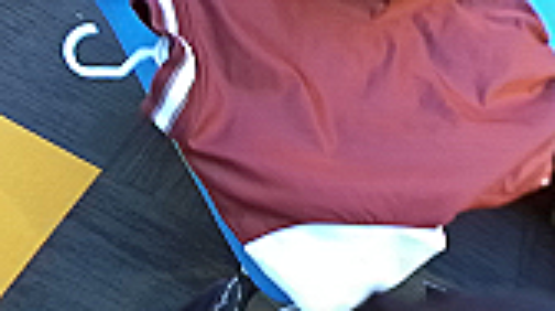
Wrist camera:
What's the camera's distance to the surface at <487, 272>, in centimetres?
90.4 centimetres
